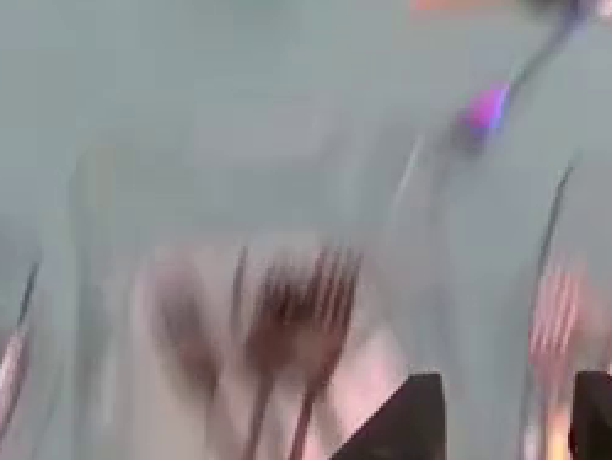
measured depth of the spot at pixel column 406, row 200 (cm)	51
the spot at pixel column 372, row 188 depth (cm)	51
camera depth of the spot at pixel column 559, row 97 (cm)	56
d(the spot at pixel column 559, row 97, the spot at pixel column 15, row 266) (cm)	37
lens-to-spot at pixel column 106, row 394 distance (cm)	44
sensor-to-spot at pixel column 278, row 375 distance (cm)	44
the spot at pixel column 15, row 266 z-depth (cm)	47
